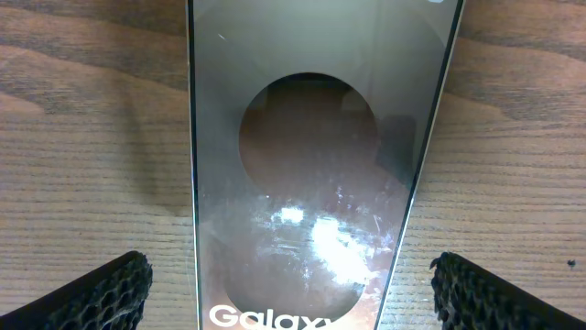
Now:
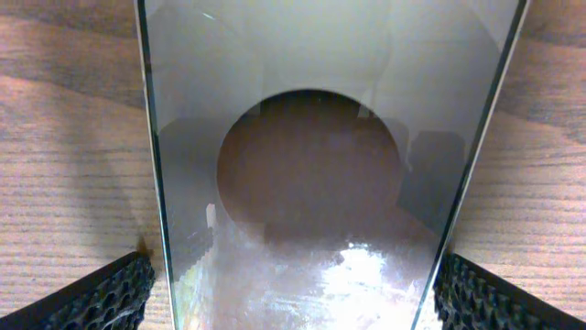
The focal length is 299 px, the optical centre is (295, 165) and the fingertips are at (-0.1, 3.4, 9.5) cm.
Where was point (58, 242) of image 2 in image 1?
[103, 200]
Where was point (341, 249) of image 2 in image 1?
[333, 201]
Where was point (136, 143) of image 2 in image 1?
[174, 117]
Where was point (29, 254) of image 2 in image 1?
[79, 211]
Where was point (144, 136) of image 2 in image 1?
[181, 111]
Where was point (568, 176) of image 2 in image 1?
[507, 146]
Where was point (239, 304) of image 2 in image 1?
[250, 250]
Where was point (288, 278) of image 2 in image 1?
[291, 226]
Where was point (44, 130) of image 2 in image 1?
[103, 106]
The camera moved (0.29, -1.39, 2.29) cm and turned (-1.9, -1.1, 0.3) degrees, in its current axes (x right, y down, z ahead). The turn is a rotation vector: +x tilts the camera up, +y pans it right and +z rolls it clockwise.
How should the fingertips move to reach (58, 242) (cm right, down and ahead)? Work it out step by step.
Match in image 1: (103, 200)
Lens distortion: small
Without the rotation = (103, 200) rotated by (1.9, 1.1, -0.3) degrees = (112, 191)
Parallax in x = 112 - 58 = 54 px
Pixels from centre = 112 - 295 = -183 px
Depth = (focal length · move right - pixels from centre · move ahead) / parallax = (299 · 0.29 - (-183) · 2.29) / 54 = (86.71 - (-419.07)) / 54 = 505.78 / 54 = 9.4 cm
Right of the camera ≈ -7.6 cm
Down from the camera ≈ 2.5 cm
From the fingertips = (right, down, depth) - fingertips = (-7.6, 2.5, 9.4) - (-0.1, 3.4, 9.5) = (-7.5, -0.9, -0.1) cm
Between the fingers? no
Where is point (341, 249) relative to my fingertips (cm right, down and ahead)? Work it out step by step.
Match in image 1: (333, 201)
Lens distortion: small
Without the rotation = (333, 201) rotated by (1.9, 1.1, -0.3) degrees = (339, 191)
Parallax in y = 191 - 249 = -58 px
Pixels from centre = 191 - 165 = 26 px
Depth = (focal length · move down - pixels from centre · move ahead) / parallax = (299 · (-1.39) - 26 · 2.29) / (-58) = (-415.61 - 59.54) / (-58) = -475.15 / (-58) = 8.2 cm
Right of the camera = (x - centre x) · depth / focal length = (341 - 295) · 8.2 / 299 = 1.3 cm
Down from the camera = (y - centre y) · depth / focal length = (249 - 165) · 8.2 / 299 = 2.3 cm
From the fingertips = (right, down, depth) - fingertips = (1.3, 2.3, 8.2) - (-0.1, 3.4, 9.5) = (1.4, -1.1, -1.3) cm
Between the fingers? maybe
